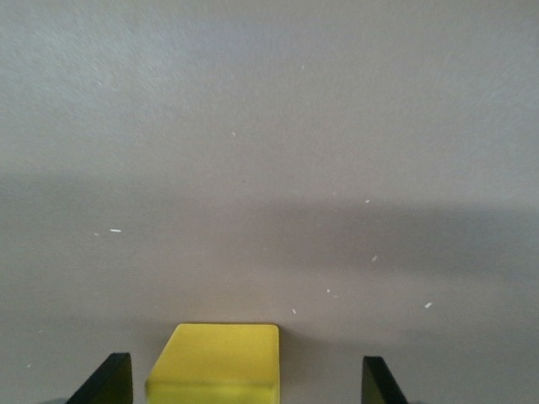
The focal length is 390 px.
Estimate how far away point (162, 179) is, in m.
0.18
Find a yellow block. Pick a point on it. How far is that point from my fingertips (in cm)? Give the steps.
Where the fingertips would meet: pixel (250, 365), depth ≈ 16.4 cm
Yellow block: pixel (211, 386), depth ≈ 14.2 cm
Ahead = object depth - fingertip depth = 14.2 - 16.4 = -2.2 cm
Right of the fingertips ≈ -1.3 cm
Down from the fingertips ≈ 0.0 cm
Straight-line distance = √(ahead² + right² + down²) = √((-2.2)² + (-1.3)² + 0.0²) = 2.6 cm
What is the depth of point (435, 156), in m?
0.17
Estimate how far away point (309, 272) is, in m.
0.18
